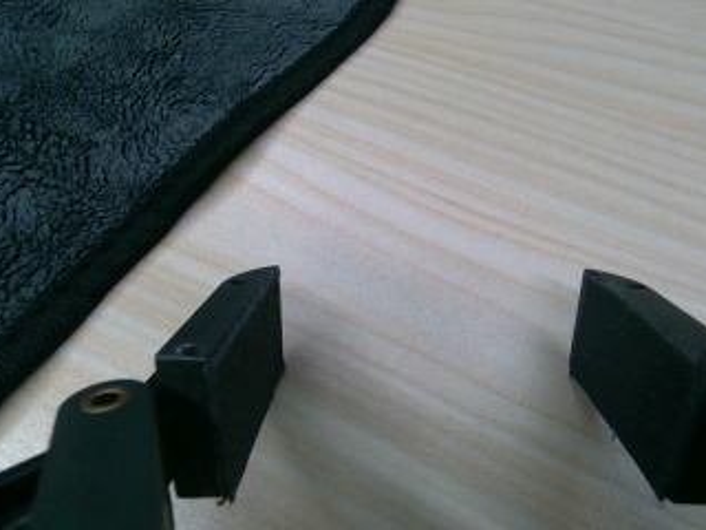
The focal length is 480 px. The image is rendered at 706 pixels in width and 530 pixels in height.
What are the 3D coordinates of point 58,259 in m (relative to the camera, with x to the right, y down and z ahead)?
(-0.074, -0.001, 0.124)

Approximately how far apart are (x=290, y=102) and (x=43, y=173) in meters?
0.072

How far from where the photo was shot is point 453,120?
0.144 meters

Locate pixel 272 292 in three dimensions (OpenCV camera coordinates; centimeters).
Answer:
(-1.4, 0.5, 8.4)

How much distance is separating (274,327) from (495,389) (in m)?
0.050

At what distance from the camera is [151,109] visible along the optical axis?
0.149 m

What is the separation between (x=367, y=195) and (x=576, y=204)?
2.24 inches

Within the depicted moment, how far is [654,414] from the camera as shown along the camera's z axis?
0.065 metres

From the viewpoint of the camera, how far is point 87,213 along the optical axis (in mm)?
131

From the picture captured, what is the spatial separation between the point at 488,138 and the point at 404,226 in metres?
0.041

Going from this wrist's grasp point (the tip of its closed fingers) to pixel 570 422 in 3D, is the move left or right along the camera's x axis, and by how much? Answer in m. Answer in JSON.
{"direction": "right", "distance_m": 0.030}

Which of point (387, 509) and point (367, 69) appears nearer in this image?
point (387, 509)

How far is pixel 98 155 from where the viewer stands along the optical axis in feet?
0.461

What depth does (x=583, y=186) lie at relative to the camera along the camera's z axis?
0.423 feet

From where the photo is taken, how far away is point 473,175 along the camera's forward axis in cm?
13.3

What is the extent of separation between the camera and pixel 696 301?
0.361ft

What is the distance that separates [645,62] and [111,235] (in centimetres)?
17.2

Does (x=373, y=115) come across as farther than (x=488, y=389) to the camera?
Yes

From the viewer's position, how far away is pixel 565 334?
0.108 m

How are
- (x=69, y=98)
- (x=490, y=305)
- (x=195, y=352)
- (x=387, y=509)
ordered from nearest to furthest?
1. (x=195, y=352)
2. (x=387, y=509)
3. (x=490, y=305)
4. (x=69, y=98)

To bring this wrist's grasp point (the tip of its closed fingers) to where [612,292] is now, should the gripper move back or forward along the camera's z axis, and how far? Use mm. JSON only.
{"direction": "back", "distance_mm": 36}

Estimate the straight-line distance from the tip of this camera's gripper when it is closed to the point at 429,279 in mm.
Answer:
7

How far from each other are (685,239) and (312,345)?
9.9 cm

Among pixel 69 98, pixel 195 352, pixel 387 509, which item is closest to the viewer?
pixel 195 352

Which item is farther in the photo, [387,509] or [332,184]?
[332,184]

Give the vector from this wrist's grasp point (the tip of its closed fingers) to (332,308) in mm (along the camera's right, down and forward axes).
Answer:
(-20, 4, 3)

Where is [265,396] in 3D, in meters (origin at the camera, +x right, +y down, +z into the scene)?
(-0.015, 0.022, 0.082)
